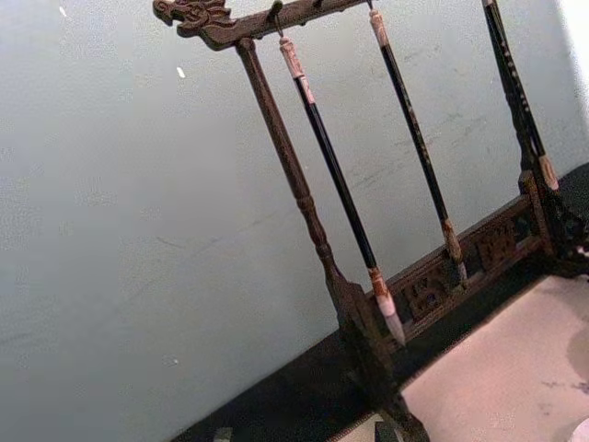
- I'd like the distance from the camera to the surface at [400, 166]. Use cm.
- 47.0 cm.
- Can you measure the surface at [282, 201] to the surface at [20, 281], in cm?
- 27.5 cm.
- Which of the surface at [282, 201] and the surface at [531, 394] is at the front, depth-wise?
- The surface at [531, 394].
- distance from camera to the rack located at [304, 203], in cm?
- 26.6 cm.
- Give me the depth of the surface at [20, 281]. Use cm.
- 34.7 cm.
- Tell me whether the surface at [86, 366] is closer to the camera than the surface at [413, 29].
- Yep.
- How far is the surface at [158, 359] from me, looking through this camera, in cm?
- 40.5 cm.
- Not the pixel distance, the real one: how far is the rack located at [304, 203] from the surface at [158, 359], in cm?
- 27.2 cm.
